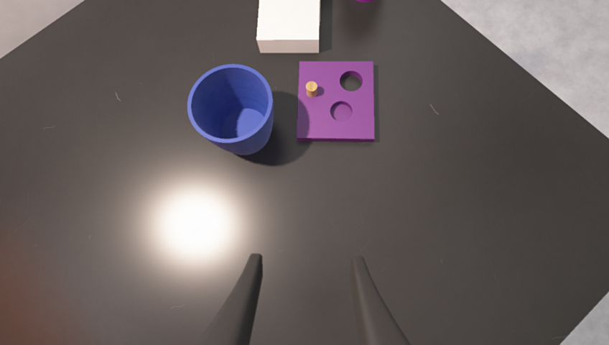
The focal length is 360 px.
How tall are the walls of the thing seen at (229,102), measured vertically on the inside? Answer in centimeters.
7.7
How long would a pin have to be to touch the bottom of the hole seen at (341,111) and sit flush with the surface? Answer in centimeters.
0.9
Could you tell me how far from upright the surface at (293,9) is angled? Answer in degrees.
90
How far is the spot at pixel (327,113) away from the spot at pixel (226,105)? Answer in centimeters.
12.6
